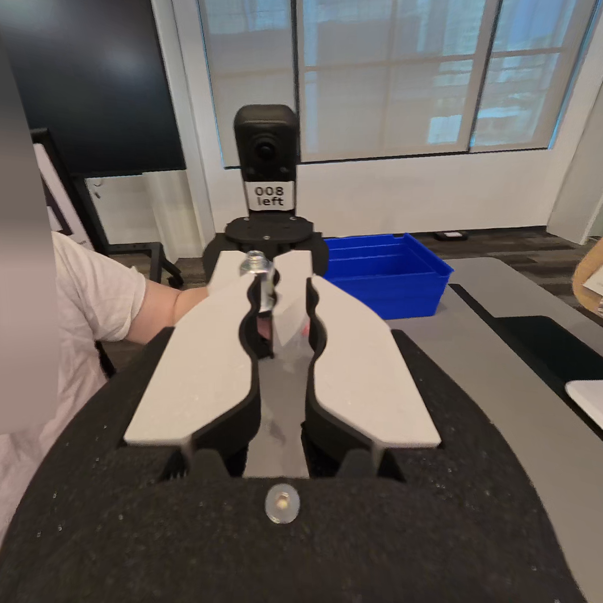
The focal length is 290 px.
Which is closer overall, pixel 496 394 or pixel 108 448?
pixel 108 448

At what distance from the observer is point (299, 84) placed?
2448 mm

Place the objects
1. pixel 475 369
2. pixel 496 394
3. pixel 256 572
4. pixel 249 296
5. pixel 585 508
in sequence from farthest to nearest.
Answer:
pixel 475 369 > pixel 496 394 > pixel 585 508 > pixel 249 296 > pixel 256 572

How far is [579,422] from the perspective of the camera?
0.38m

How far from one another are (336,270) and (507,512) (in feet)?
2.24

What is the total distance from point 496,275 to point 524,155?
112.48 inches

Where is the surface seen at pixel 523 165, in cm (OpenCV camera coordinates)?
(201.6, -124.7, 280.9)

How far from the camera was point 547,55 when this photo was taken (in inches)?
96.70

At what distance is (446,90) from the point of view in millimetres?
2540

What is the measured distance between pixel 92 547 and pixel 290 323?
12.7 centimetres

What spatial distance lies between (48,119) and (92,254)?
59.49 inches

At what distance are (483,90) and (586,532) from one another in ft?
10.72

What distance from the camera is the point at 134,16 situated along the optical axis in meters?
1.16

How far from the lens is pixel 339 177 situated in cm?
278.1

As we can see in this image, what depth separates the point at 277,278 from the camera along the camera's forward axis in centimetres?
19.5

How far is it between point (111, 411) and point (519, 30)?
140.63 inches

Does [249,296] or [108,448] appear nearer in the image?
[108,448]

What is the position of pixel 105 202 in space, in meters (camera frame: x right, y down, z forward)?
(-1.889, -0.955, 2.684)

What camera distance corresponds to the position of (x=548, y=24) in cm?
235.8

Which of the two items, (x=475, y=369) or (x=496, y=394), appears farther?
(x=475, y=369)

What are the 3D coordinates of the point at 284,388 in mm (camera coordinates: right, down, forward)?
(-28, 131, 440)

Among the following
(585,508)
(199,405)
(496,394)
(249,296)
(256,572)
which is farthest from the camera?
(496,394)

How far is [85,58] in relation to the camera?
3.951ft
